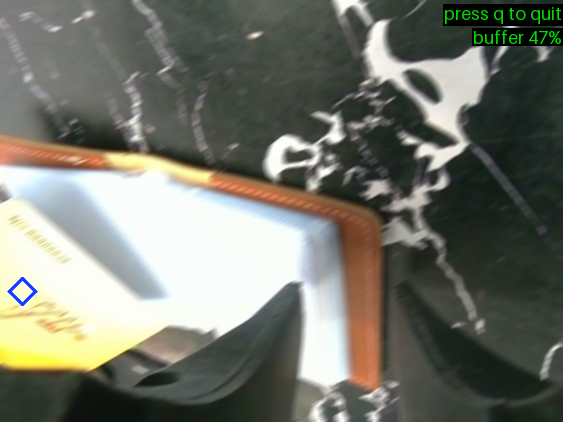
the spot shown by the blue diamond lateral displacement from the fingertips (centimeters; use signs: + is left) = 11.7
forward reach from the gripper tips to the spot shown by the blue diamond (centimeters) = 1.1
